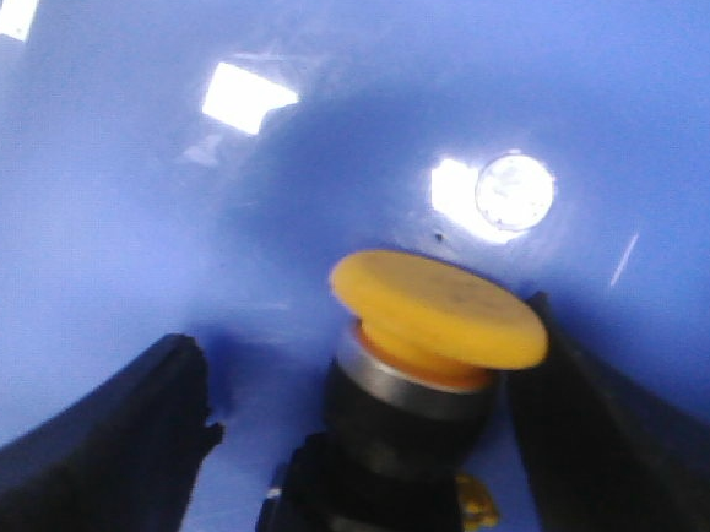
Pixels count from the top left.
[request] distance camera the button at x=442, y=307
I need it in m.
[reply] Roughly 0.101 m.
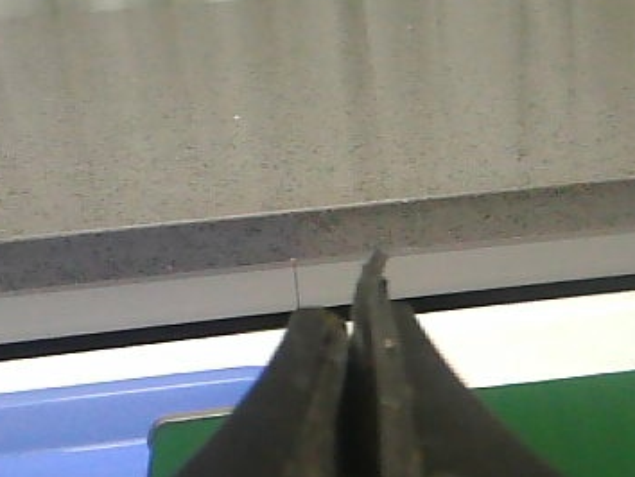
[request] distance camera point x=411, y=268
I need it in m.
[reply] Roughly 0.634 m.
